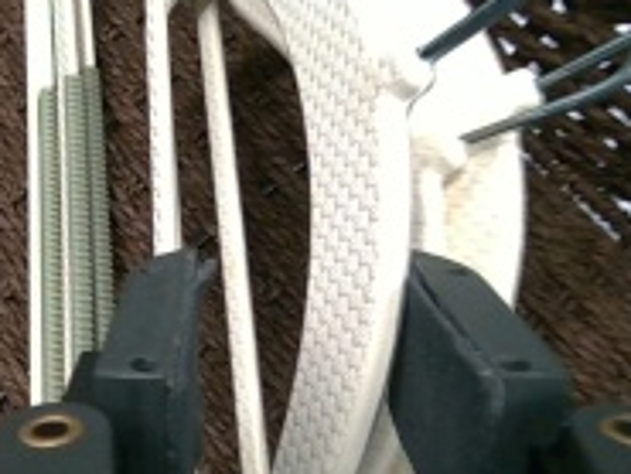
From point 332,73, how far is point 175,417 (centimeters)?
5.1
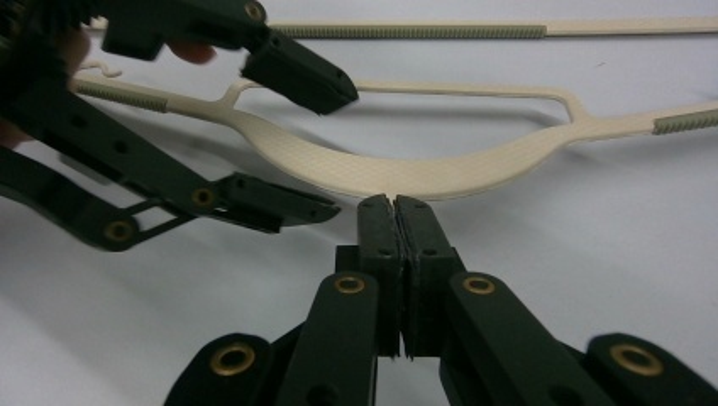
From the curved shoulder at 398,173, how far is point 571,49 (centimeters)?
14.0
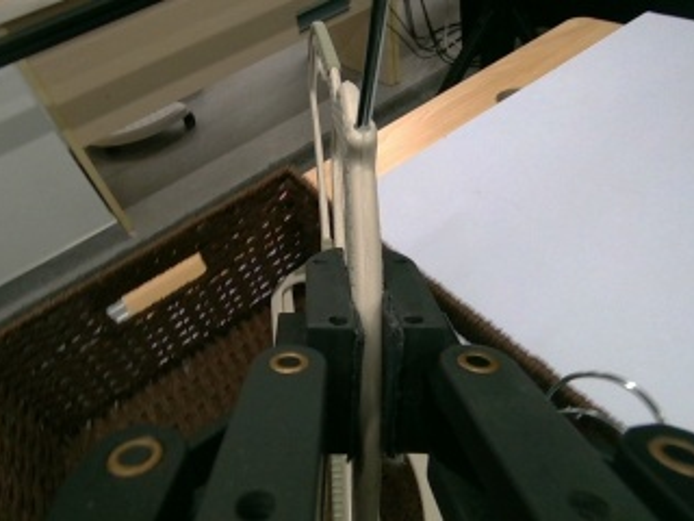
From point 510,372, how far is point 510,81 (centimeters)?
66.8
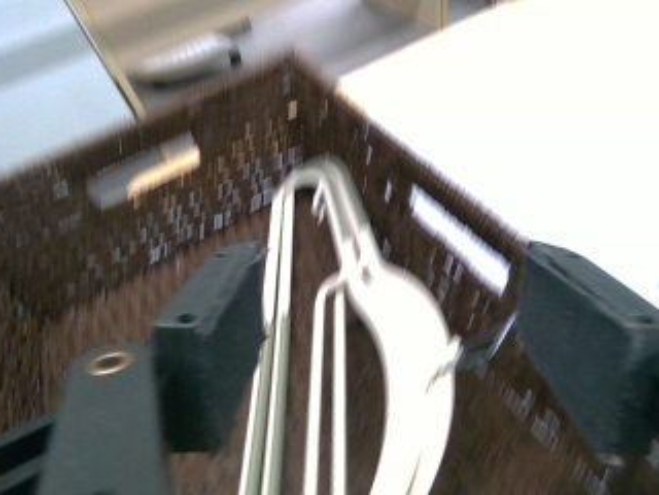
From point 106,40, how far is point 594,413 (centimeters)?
144.9
